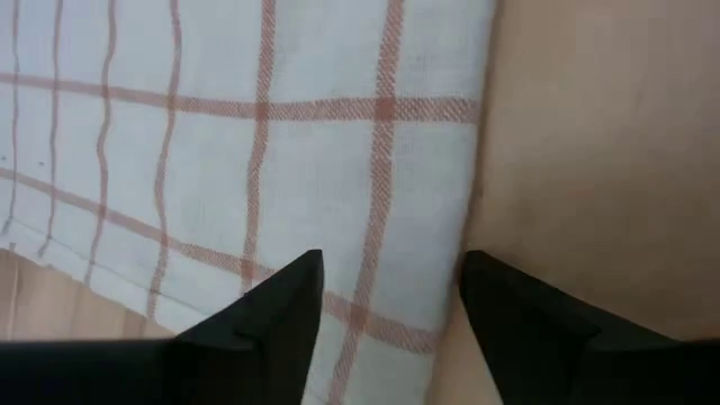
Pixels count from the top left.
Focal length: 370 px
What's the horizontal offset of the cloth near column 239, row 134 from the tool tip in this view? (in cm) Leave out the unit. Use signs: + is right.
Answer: -6.2
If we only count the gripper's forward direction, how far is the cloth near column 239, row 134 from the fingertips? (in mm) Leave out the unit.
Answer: 57
